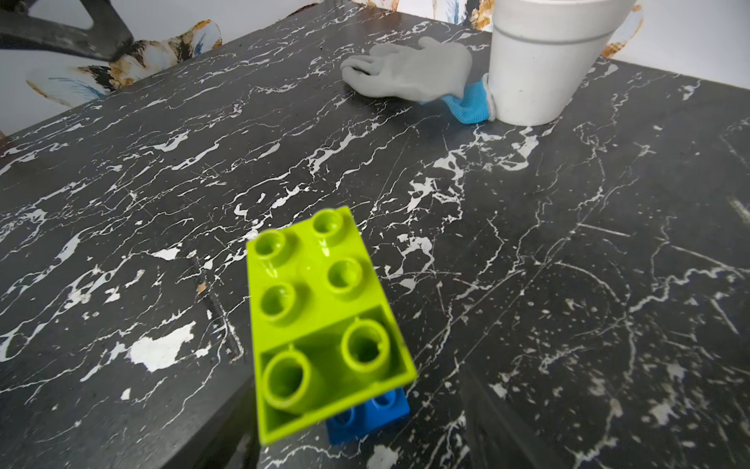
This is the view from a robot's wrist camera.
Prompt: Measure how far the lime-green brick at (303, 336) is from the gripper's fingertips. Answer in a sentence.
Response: The lime-green brick is located 4.8 cm from the end effector's fingertips.

